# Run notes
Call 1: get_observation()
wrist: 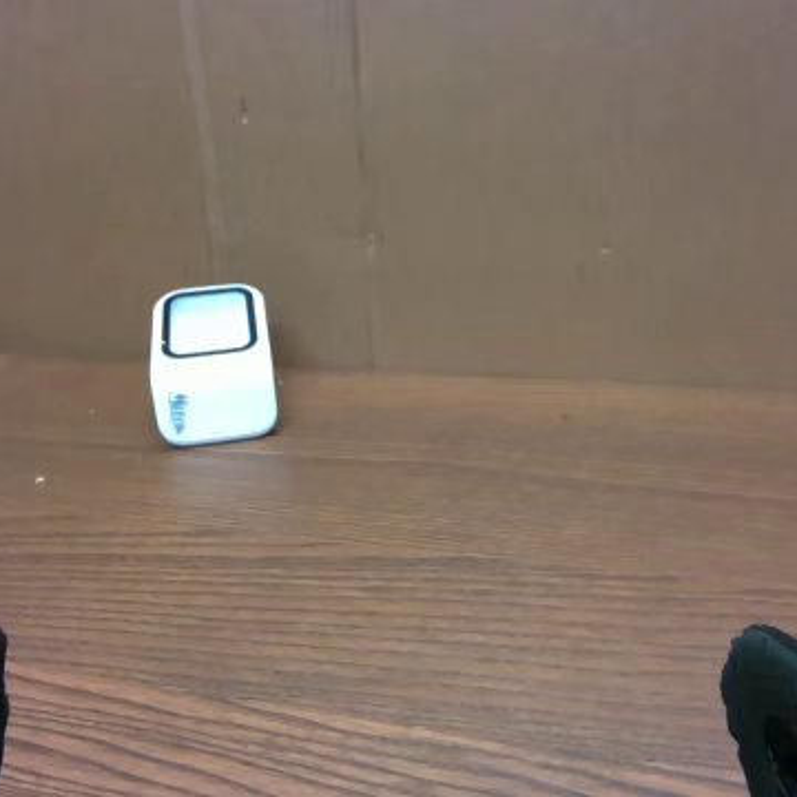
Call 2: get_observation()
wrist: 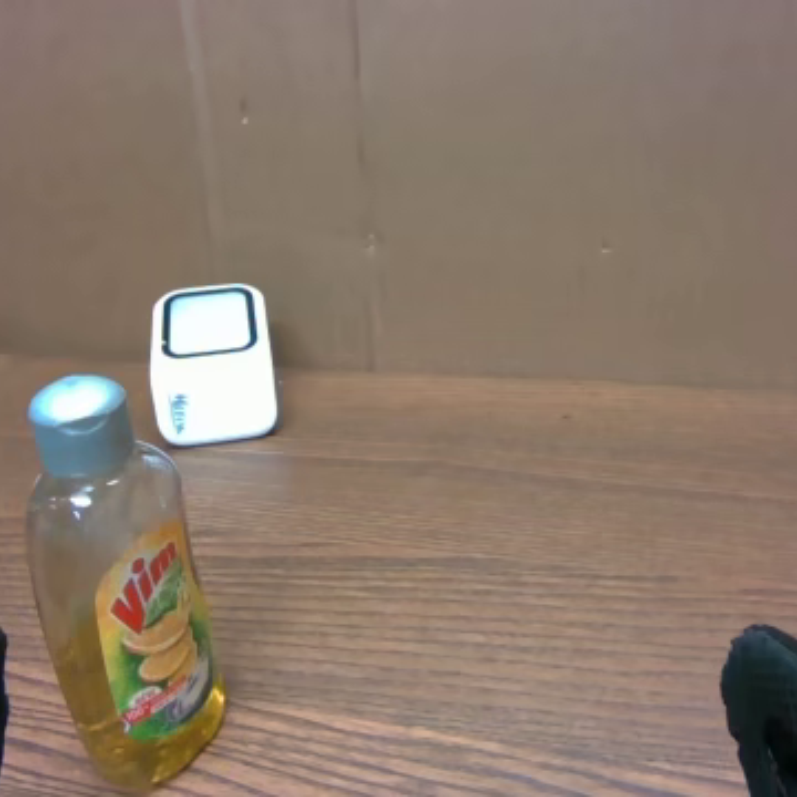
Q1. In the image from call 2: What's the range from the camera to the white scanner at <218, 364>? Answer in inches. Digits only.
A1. 20.8

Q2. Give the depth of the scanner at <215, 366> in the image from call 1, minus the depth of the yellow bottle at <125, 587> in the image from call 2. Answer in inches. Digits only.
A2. 10.9

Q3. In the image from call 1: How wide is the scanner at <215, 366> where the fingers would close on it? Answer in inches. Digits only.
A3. 3.6

